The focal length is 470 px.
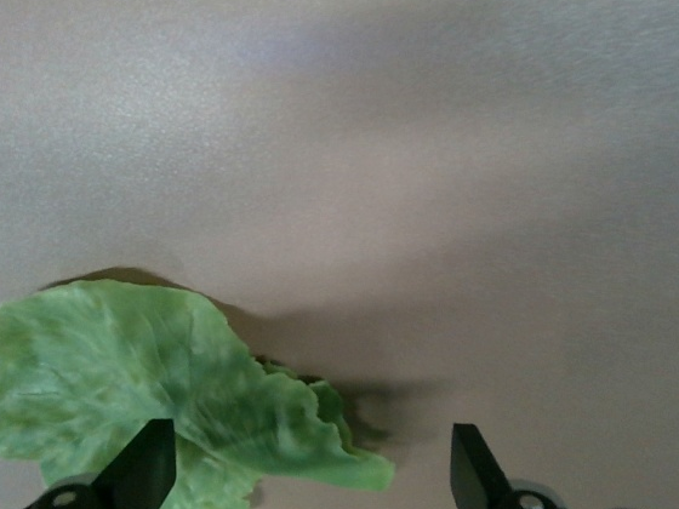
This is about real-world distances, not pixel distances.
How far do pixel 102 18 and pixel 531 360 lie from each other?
0.555 feet

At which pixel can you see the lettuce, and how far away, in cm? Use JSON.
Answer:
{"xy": [135, 371], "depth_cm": 16.2}

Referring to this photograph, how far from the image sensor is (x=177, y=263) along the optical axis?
0.507 ft

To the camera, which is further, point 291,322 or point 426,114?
point 291,322

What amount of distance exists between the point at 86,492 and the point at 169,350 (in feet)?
0.177

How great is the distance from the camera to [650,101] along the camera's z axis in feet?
0.431

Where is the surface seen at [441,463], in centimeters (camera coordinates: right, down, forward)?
(3.9, 8.0, 17.6)

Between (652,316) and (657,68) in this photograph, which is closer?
(657,68)

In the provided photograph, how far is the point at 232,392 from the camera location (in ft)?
0.517

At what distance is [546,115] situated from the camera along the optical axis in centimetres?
13.4

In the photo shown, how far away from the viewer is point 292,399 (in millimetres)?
156

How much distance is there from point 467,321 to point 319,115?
0.268ft

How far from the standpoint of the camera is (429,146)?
0.138m

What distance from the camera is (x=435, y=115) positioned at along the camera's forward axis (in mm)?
136

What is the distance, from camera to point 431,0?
0.126 meters

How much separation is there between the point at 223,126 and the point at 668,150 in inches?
5.12

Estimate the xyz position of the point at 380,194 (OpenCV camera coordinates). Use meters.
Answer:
(0.012, -0.018, 0.144)

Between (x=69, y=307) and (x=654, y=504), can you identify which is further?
(x=654, y=504)
